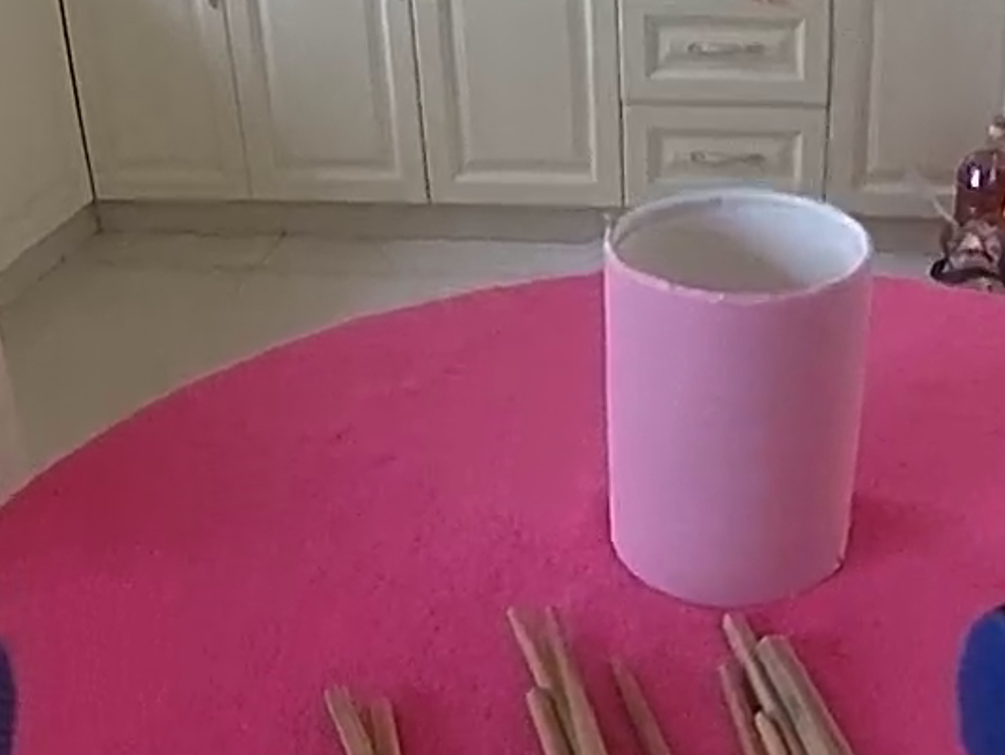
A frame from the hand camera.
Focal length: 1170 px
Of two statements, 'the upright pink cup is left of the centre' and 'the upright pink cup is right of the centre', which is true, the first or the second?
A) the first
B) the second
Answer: B
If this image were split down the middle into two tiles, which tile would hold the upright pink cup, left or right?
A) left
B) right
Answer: B
